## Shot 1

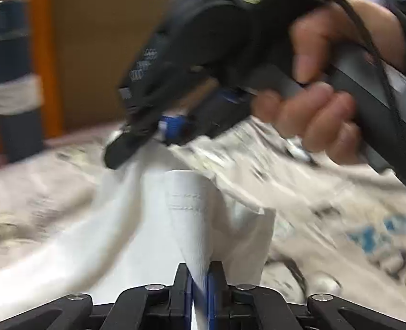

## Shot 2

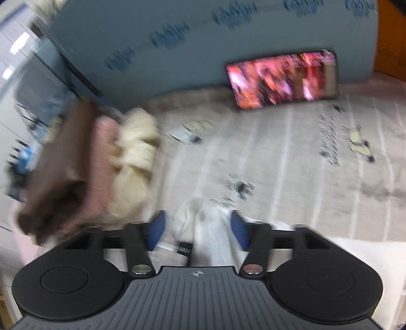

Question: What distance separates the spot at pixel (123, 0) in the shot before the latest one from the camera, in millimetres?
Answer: approx. 480 mm

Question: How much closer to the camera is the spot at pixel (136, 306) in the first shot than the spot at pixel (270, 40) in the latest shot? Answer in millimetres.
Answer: 96 mm

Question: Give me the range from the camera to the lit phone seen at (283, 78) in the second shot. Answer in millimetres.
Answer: approx. 218 mm

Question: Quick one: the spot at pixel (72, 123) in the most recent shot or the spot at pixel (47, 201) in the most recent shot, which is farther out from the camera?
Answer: the spot at pixel (72, 123) in the most recent shot

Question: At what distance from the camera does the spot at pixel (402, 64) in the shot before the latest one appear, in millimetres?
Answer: approx. 176 mm

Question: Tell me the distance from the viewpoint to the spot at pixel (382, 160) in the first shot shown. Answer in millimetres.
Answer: approx. 168 mm

